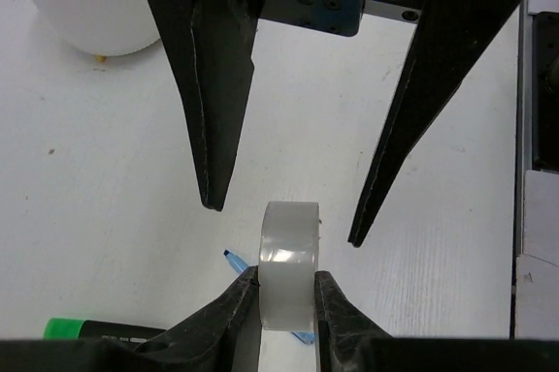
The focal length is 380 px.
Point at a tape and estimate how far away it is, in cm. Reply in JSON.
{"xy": [289, 232], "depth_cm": 13.8}
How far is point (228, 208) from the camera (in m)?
0.38
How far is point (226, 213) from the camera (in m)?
0.38
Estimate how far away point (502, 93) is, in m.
0.41
